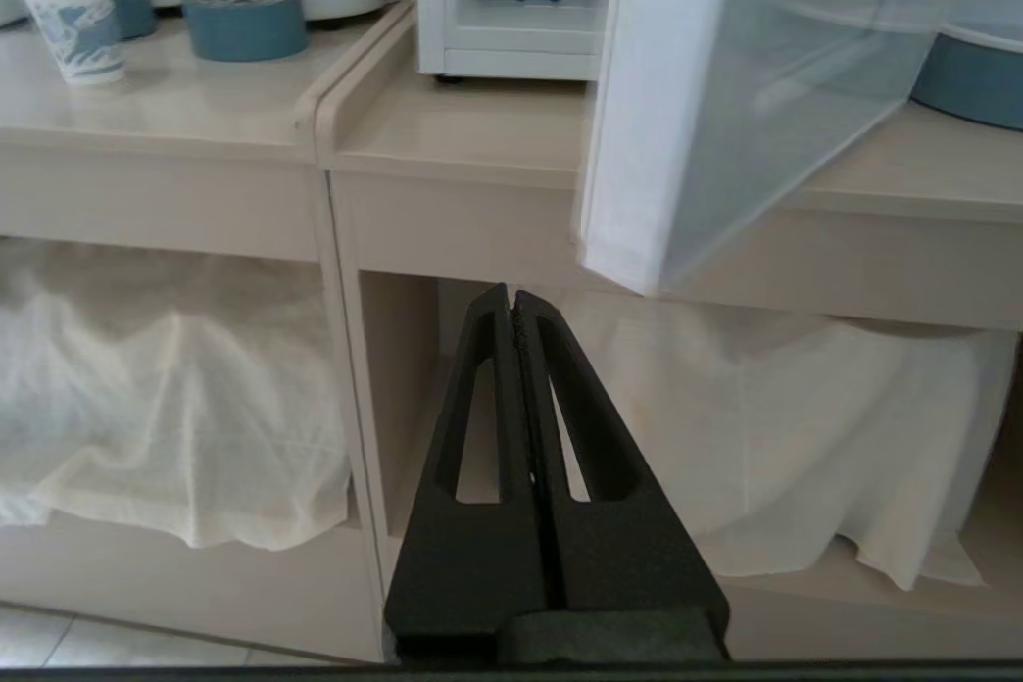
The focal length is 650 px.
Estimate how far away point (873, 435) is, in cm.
65.9
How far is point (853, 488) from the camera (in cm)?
70.2
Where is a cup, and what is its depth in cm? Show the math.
Position in the image: (78, 12)
Endpoints: (41, 34), (115, 19)
Apparent span = sqrt((115 - 41)^2 + (34 - 19)^2) = 76 px
Actual span: about 6.1 cm
Depth = focal length * actual span / apparent span = 650 * 6.1 / 76 = 52.2 cm
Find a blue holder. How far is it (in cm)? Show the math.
Position in the image: (244, 14)
Endpoints: (188, 27), (303, 15)
Apparent span = sqrt((303 - 188)^2 + (27 - 15)^2) = 116 px
Actual span: about 11.2 cm
Depth = focal length * actual span / apparent span = 650 * 11.2 / 116 = 62.8 cm
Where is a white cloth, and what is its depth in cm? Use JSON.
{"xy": [109, 381], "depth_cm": 80.0}
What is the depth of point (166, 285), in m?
0.831
